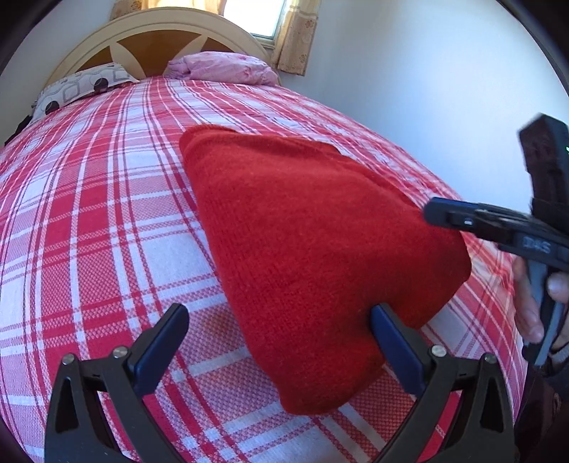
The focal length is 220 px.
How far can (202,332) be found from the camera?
113 millimetres

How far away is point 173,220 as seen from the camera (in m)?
0.166

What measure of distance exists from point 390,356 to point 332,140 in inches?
16.80

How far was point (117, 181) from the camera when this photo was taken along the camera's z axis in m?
0.179

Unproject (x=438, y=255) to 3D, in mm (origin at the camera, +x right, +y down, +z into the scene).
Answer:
(115, 9, 125)

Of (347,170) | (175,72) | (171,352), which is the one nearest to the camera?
(171,352)

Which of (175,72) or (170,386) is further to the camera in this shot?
(175,72)

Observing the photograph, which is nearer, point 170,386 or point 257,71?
point 170,386

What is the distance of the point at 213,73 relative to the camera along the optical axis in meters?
0.785

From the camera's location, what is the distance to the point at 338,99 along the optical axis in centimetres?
166.5

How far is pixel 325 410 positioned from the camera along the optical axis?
0.242 ft

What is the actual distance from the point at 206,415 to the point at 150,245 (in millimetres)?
122

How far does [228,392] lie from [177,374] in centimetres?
2.9

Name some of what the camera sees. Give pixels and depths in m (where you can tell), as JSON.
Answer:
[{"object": "patterned pillow", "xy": [82, 85]}, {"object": "pink pillow", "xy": [227, 67], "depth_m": 0.819}, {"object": "headboard", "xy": [160, 32]}, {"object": "red-and-white plaid bedspread", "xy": [89, 221]}, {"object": "curtained window", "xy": [292, 32]}, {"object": "red knitted garment", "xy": [305, 242], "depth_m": 0.114}]

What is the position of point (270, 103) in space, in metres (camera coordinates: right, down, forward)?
(-0.025, -0.428, 0.570)

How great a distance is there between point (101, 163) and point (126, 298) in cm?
20.1

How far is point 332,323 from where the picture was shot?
9.1 centimetres

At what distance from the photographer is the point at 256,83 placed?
3.160ft
